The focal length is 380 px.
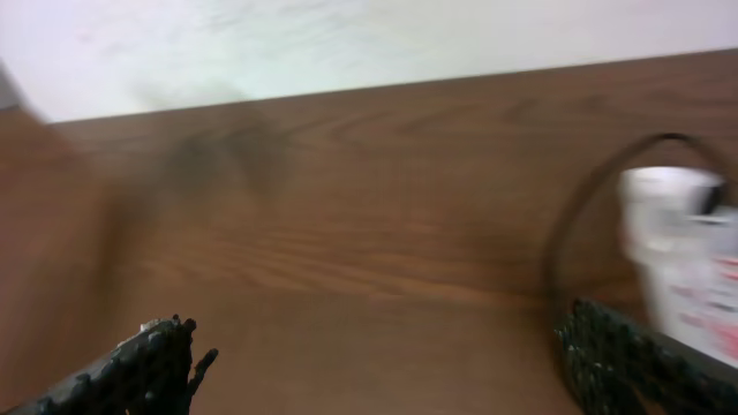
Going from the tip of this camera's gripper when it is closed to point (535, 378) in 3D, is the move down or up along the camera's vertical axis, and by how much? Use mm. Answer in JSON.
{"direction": "down", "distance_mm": 101}

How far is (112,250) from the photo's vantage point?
53.3 centimetres

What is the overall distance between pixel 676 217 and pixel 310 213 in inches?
14.00

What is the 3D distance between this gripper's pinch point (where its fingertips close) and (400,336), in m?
0.26

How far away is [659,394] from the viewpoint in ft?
0.20

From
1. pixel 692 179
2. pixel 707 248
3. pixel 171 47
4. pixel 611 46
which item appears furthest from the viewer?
pixel 171 47

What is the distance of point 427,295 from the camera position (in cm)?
35.8

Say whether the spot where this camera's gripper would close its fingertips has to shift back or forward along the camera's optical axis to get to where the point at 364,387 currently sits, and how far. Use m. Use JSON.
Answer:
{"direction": "forward", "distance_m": 0.229}

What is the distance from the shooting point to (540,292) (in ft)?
1.09

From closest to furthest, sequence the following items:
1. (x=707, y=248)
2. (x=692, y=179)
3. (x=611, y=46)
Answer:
(x=707, y=248) → (x=692, y=179) → (x=611, y=46)

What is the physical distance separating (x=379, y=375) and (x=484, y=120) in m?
0.33

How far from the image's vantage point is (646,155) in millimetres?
386

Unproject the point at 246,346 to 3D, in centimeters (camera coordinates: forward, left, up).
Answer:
(38.0, 12.2, -14.3)

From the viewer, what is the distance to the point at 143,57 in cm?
66.4

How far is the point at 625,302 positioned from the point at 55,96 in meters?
1.08

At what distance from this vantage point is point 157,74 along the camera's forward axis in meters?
0.69

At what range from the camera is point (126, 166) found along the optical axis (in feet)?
2.17

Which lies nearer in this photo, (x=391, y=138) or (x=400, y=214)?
(x=400, y=214)

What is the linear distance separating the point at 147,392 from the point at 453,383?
0.28m

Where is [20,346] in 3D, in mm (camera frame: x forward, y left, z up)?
(469, 436, -178)

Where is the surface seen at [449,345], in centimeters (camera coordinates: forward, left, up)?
(32.5, -7.3, -12.2)

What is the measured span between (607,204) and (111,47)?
80.5 centimetres

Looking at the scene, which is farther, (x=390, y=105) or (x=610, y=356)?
(x=390, y=105)

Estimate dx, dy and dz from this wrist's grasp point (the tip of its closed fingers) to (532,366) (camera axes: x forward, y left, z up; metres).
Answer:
(0.202, -0.134, -0.093)

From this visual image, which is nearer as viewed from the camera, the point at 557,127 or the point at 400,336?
the point at 400,336

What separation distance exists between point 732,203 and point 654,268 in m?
0.12

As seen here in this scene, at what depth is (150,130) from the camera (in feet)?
2.36
